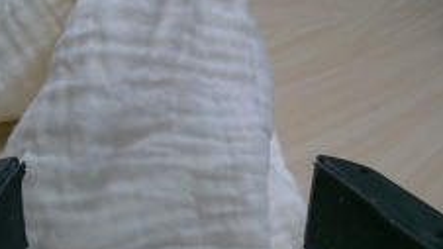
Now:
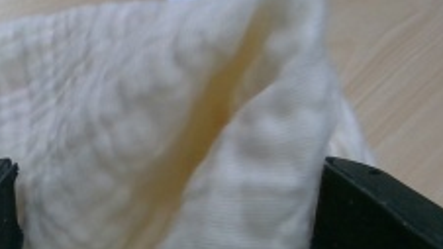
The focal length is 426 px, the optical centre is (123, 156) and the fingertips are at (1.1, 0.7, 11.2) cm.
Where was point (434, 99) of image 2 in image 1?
[339, 68]
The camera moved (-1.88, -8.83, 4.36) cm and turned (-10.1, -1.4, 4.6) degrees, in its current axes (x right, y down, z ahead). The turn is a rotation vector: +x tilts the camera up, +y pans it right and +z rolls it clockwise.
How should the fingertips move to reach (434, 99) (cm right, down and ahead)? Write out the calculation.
Match in image 1: (339, 68)
Lens distortion: small
Without the rotation = (339, 68) rotated by (10.1, 1.4, -4.6) degrees = (354, -35)
Parallax in y = -35 - 99 = -134 px
Pixels from centre = -35 - 156 = -191 px
Depth = (focal length * move down - pixels from centre * move ahead) / parallax = (426 * (-8.83) - (-191) * 4.36) / (-134) = (-3761.58 - (-832.76)) / (-134) = -2928.82 / (-134) = 21.9 cm
Right of the camera ~ 16.2 cm
Down from the camera ~ -3.0 cm
From the fingertips = (right, down, depth) - fingertips = (16.2, -3.0, 21.9) - (1.1, 0.7, 11.2) = (15.1, -3.7, 10.7) cm
Between the fingers? no
